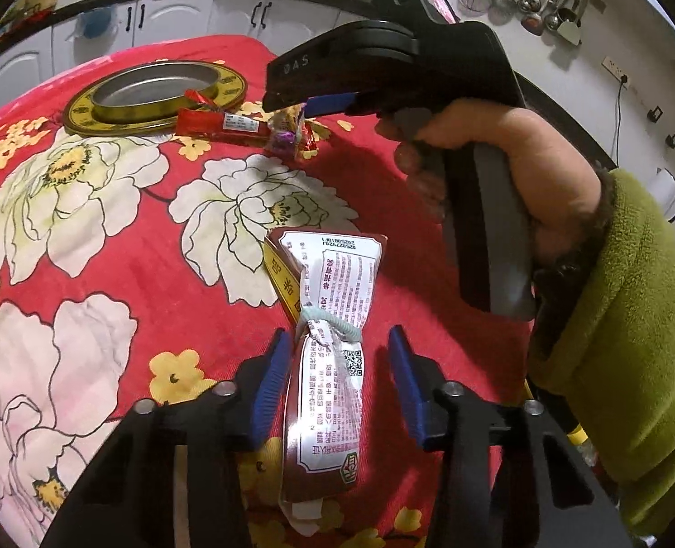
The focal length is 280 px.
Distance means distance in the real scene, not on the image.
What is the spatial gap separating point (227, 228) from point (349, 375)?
9.7cm

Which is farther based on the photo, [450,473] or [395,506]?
[395,506]

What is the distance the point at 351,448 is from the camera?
87 millimetres

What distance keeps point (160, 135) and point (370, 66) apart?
0.162 m

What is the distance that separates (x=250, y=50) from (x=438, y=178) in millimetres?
406

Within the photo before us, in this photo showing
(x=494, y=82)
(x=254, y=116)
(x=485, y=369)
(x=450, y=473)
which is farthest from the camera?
(x=254, y=116)

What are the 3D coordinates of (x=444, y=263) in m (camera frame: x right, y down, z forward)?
(0.076, -0.008, 0.190)

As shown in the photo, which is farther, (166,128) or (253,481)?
(166,128)

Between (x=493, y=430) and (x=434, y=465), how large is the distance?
0.066m

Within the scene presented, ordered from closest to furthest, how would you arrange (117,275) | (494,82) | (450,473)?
1. (450,473)
2. (494,82)
3. (117,275)

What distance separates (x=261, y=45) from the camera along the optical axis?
0.345 metres

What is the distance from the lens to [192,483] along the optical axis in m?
0.042

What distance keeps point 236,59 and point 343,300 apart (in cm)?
38.0

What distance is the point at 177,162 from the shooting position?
15.1cm

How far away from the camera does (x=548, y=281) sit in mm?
104

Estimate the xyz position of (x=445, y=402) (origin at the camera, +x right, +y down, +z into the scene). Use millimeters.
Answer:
(32, 38, 73)

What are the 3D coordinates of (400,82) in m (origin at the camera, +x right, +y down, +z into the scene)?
(0.027, -0.080, 0.094)

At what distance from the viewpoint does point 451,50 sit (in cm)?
7.1

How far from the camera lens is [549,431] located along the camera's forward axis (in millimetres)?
52

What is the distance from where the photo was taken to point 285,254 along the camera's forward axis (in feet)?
0.378

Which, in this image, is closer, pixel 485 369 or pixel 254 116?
pixel 485 369

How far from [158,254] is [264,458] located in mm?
106

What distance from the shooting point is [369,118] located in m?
0.278
